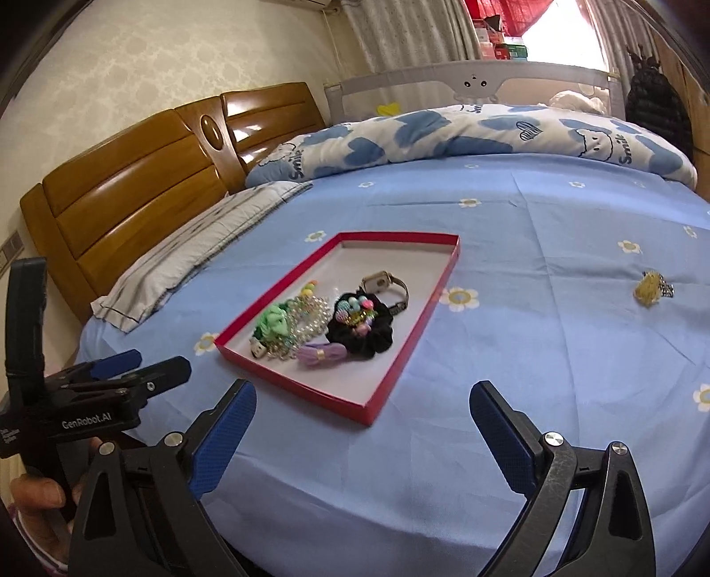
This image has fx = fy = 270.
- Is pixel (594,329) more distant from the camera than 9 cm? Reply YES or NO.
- YES.
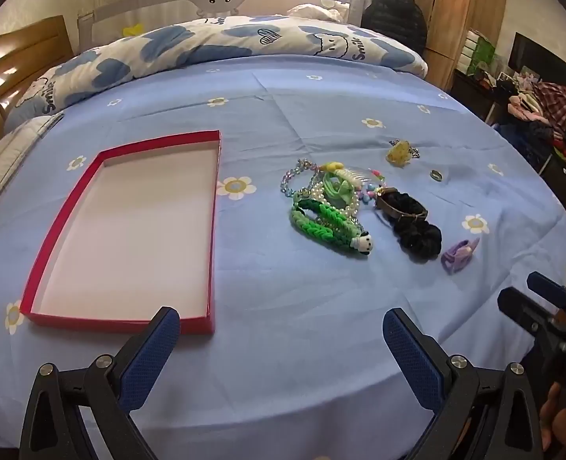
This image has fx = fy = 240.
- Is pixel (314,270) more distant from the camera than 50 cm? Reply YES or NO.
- NO.
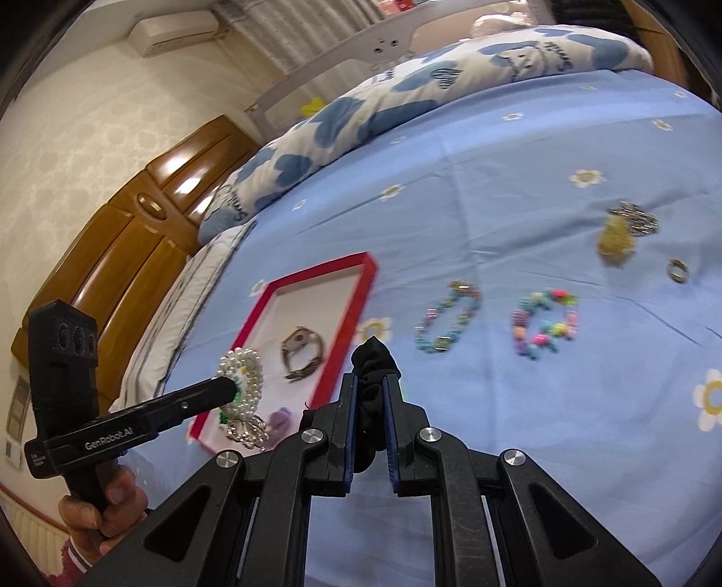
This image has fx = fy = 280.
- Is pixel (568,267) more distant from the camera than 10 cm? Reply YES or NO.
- YES.
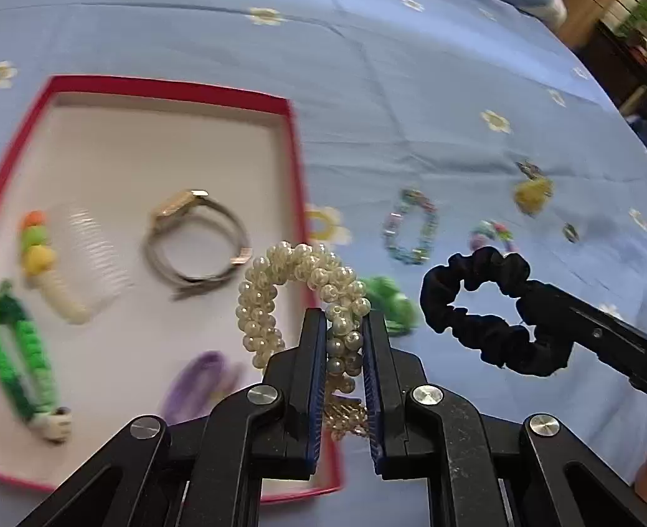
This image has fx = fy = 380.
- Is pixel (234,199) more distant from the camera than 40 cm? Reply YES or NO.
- NO.
